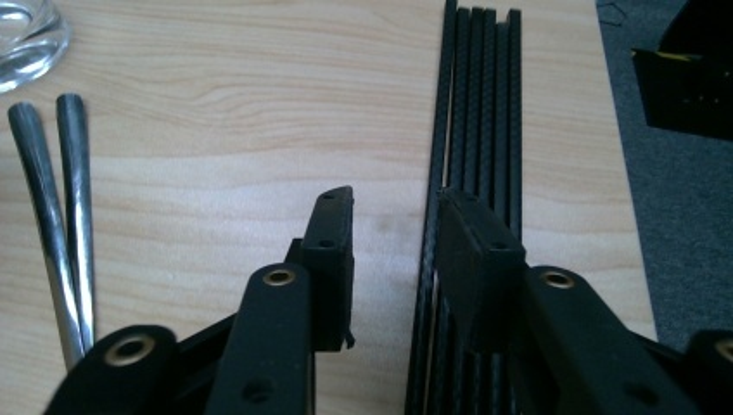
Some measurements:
So how far away from us is the spot at pixel (465, 241) in this picture? Answer in a sentence. Judging by eye, the spot at pixel (465, 241) is 8.0 centimetres from the camera.
So how far away from us is the spot at pixel (241, 40) in this picture? Answer in a sentence. Judging by eye, the spot at pixel (241, 40) is 18.4 centimetres from the camera.
So how far away from us is the spot at pixel (500, 393) in this picture? Answer in a sentence. Judging by eye, the spot at pixel (500, 393) is 10.6 centimetres from the camera.
So how far away from us is the spot at pixel (90, 320) in this picture? Answer in a sentence. Judging by eye, the spot at pixel (90, 320) is 11.5 centimetres from the camera.
So how far away from us is the spot at pixel (151, 64) in this picture? Answer in a sentence. Judging by eye, the spot at pixel (151, 64) is 17.5 centimetres from the camera.
So how far away from us is the spot at pixel (576, 23) in this picture? Answer in a sentence. Judging by eye, the spot at pixel (576, 23) is 19.5 centimetres from the camera.
